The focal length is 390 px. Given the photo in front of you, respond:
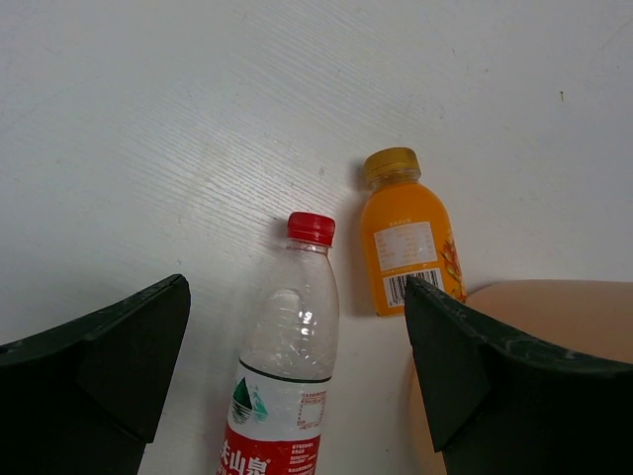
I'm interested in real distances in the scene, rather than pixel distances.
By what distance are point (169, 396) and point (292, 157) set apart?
189 mm

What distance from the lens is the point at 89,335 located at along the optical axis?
0.087m

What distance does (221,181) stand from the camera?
0.275 metres

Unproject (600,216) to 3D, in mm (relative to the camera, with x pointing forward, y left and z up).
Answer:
(383, -291, 25)

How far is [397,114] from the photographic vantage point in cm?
31.6

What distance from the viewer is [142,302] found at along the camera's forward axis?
0.111 m

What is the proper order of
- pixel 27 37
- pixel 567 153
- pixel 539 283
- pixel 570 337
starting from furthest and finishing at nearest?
1. pixel 567 153
2. pixel 539 283
3. pixel 27 37
4. pixel 570 337

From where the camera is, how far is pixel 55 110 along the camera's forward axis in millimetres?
246

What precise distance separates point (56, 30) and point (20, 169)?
0.304ft

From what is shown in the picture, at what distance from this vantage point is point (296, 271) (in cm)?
25.6

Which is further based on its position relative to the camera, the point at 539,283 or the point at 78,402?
the point at 539,283

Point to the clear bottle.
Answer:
[292,341]

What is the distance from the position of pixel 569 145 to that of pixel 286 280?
31.4cm

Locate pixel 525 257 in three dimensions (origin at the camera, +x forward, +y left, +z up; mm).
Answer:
(354, -199, -15)

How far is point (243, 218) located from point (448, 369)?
20.3 cm

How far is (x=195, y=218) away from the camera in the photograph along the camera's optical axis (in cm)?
27.0

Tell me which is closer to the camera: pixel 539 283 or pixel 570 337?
pixel 570 337

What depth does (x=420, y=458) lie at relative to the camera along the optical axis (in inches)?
11.52
